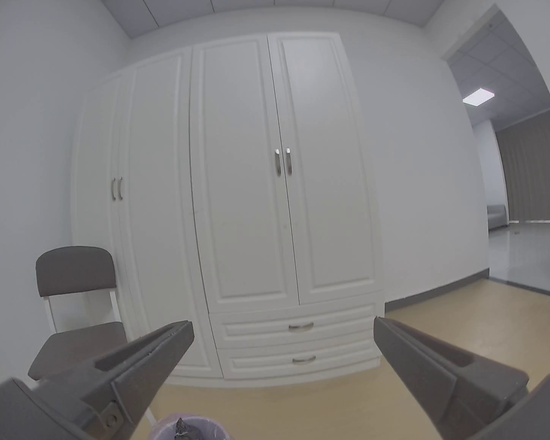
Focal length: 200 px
1. How far into the scene is the spot at pixel (208,306), counting from the camera (inches)? No need to be exact. Leave out the unit.
31
2. When you look at this picture and think about how far things are from the camera, which would you say is nearer, the spot at pixel (364,198) or the spot at pixel (445,315)?
spot at pixel (364,198)
3. Find out if the spot at pixel (250,73) is farther than 50 inches from the camera
no
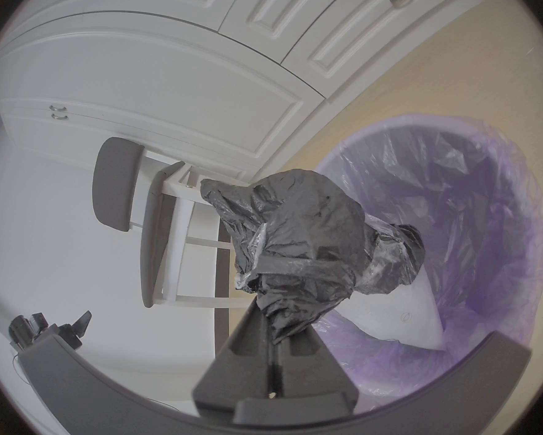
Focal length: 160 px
4. How far into the scene is the spot at pixel (207,171), counting from the camera (inches)? No need to be exact. Leave out the unit.
25
5. When you look at this picture and think about how far things are from the camera, which would you say is nearer, the spot at pixel (179,318) or the spot at pixel (314,122)?
spot at pixel (314,122)
6. Find out if the spot at pixel (149,280) is farther than 30 inches from the camera
no
